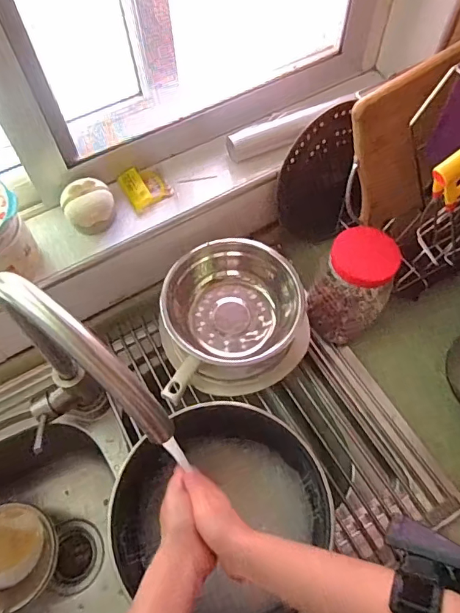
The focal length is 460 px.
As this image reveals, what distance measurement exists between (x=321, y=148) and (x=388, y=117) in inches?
5.11

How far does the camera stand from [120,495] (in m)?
0.51

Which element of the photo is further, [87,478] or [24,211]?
[87,478]

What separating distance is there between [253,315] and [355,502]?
291 mm

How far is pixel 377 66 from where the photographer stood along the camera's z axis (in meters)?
0.75

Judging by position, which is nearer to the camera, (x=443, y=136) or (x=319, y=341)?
(x=443, y=136)

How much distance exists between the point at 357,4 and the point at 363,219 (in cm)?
30.9

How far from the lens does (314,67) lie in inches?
26.94

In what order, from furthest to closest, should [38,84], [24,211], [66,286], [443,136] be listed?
[66,286]
[24,211]
[443,136]
[38,84]

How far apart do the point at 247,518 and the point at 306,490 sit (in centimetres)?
8.1

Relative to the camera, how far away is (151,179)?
0.65 meters

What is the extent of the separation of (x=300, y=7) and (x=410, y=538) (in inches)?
34.82

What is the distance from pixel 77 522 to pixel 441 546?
641 millimetres

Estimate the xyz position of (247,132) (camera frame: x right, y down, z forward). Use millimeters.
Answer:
(25, -249, 651)

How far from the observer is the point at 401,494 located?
0.62 m

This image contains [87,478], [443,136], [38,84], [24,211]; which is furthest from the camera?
[87,478]

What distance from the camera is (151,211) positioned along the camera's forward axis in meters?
0.64

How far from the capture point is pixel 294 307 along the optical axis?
2.113ft

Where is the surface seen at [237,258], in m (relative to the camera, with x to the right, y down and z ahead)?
(0.010, -0.064, 0.597)

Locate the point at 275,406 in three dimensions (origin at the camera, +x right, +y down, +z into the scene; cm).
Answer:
(6.6, 14.4, 67.2)

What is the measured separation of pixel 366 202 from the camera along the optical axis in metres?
0.64

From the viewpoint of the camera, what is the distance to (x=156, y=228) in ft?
2.12

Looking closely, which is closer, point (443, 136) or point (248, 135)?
point (443, 136)
